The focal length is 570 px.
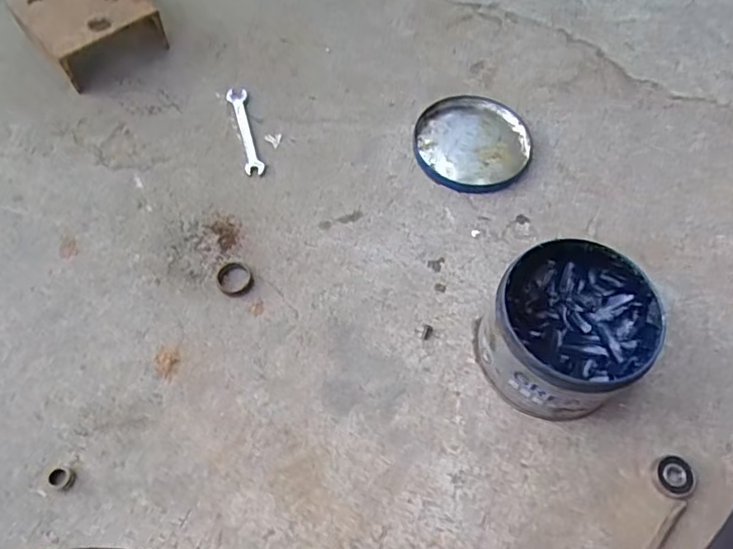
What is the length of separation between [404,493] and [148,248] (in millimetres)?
319

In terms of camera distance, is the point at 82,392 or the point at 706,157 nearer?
the point at 82,392

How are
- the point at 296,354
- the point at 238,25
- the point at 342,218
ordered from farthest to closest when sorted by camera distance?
the point at 238,25
the point at 342,218
the point at 296,354

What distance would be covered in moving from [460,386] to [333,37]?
0.436 metres

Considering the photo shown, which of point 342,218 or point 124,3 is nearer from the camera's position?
point 342,218

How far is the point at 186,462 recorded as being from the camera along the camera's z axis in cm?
45.0

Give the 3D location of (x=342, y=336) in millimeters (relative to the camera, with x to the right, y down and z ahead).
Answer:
(-21, 55, 505)

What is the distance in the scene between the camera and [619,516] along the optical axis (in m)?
0.443

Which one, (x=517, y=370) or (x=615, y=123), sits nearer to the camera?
(x=517, y=370)

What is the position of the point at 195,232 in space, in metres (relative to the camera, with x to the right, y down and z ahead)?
(-0.164, -0.040, 0.551)

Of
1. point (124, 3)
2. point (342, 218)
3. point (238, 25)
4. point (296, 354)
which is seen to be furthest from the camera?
point (238, 25)

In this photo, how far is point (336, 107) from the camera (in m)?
0.634

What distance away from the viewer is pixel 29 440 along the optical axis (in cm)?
45.3

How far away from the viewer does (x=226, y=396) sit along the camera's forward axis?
1.565 ft

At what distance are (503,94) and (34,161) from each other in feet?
1.644

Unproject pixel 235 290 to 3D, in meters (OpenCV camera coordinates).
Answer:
(-0.119, 0.015, 0.521)

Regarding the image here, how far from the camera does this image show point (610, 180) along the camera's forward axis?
59.4cm

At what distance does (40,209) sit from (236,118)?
213 mm

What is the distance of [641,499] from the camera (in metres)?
0.449

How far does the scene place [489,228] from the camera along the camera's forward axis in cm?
56.5

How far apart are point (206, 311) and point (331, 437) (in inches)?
6.25

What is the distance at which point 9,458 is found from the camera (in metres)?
0.445

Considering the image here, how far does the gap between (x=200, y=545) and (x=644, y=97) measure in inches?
25.06
